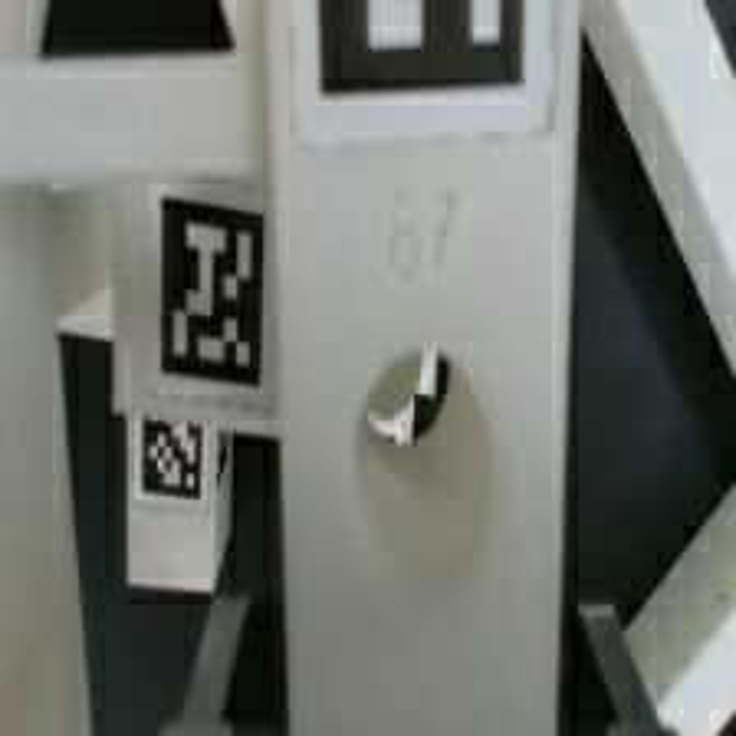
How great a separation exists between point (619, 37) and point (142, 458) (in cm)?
17.8

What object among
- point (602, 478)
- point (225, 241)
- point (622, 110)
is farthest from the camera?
point (602, 478)

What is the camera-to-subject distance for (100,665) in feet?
0.744

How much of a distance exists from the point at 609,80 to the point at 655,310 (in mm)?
55

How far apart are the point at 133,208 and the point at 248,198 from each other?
0.89 inches

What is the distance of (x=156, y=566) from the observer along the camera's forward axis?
18.5 centimetres

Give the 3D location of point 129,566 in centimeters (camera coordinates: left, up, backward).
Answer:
(8.6, -4.1, -18.5)

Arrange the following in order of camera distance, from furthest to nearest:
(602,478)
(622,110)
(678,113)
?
(602,478), (622,110), (678,113)

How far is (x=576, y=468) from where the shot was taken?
214mm

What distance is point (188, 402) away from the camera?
0.107m

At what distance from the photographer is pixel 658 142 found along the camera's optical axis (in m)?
0.177

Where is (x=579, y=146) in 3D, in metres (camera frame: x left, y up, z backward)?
(-0.078, 0.046, -0.197)

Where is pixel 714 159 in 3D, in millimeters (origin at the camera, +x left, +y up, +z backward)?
(-110, 37, -167)

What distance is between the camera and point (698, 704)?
19.2cm

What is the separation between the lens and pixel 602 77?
0.635 feet

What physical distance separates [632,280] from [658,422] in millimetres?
35

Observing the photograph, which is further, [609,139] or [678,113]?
[609,139]

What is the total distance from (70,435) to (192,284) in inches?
5.59

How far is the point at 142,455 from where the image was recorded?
0.592 ft

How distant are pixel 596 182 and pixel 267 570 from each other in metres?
0.159

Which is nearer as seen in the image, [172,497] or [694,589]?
[172,497]

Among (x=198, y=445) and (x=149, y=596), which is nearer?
(x=198, y=445)

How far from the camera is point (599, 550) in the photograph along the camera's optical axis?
218mm
